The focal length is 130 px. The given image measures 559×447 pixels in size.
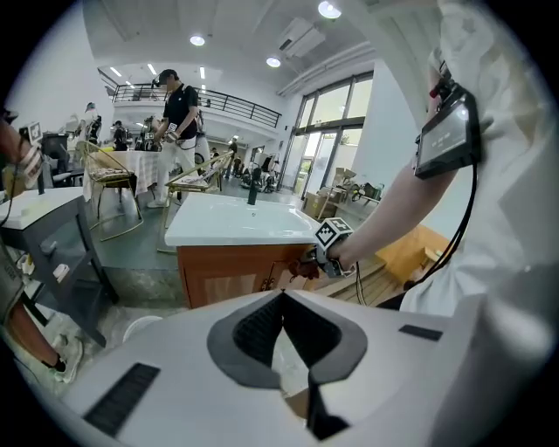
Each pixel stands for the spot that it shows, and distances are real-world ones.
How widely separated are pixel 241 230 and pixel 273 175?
162.00 inches

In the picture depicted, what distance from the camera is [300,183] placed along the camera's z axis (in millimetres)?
4336

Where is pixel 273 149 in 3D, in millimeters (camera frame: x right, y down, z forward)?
(-233, -3217, 5211)

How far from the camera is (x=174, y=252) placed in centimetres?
76.8

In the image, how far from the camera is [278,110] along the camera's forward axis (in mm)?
4700

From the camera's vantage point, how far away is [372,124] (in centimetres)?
201.2

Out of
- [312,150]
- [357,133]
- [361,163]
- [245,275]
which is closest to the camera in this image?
[245,275]

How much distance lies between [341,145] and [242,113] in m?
4.178

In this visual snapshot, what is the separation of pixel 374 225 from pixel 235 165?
5.552 meters

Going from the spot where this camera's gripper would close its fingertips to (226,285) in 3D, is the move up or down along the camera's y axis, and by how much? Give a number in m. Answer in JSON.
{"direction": "down", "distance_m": 0.147}

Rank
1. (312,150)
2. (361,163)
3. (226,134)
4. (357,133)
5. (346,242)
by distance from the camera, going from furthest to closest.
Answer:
(226,134), (312,150), (357,133), (361,163), (346,242)

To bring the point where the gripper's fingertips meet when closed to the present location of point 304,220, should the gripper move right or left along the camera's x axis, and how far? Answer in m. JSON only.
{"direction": "right", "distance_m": 0.117}

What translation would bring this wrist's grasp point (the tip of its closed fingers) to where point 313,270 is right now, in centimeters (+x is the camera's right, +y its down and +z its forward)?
(10.6, 10.1, 31.4)

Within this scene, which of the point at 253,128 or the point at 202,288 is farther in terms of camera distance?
the point at 253,128

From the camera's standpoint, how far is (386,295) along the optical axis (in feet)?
3.912

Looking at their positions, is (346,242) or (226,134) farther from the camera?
(226,134)

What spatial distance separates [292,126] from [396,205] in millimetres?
5735

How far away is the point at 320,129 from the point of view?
11.617ft

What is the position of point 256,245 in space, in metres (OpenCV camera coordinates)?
(-0.066, 0.061, 0.372)

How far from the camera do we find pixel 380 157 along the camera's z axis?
1.982 meters

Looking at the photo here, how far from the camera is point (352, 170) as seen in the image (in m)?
2.511

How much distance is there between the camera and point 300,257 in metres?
0.485

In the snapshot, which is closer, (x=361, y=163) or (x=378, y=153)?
(x=378, y=153)

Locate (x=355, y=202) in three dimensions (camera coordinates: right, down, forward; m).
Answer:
(1.369, -0.402, 2.149)

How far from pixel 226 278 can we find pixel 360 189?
2044mm

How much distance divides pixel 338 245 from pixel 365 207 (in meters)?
2.151

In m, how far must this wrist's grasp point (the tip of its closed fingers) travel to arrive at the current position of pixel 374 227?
0.248
